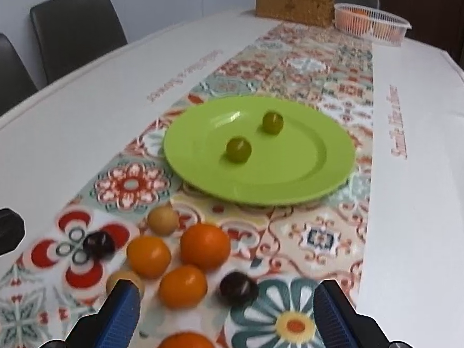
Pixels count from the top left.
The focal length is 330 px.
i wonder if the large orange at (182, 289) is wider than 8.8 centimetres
no

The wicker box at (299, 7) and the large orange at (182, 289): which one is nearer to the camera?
the large orange

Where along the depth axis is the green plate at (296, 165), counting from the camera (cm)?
35.2 centimetres

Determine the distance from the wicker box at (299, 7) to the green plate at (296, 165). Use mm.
807 millimetres

